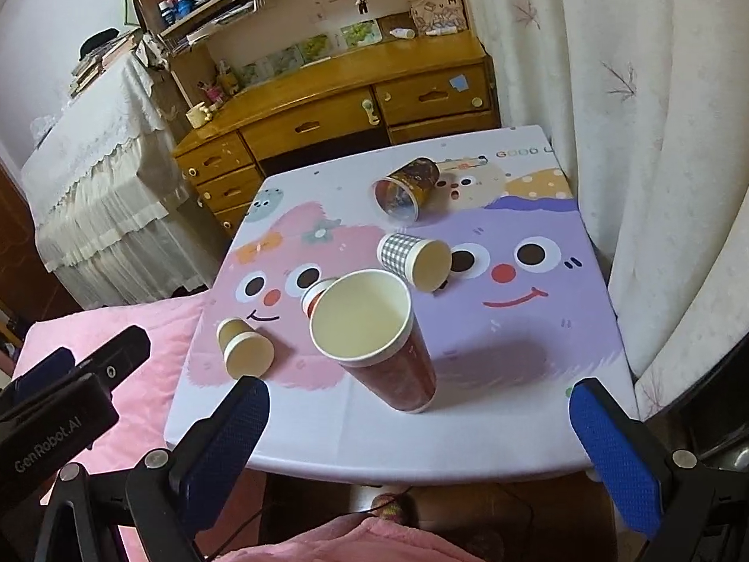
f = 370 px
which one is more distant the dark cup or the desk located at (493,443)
The dark cup is the more distant one.
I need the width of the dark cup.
About 0.092 m, judging by the image.
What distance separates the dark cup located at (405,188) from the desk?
The distance is about 0.484 m.
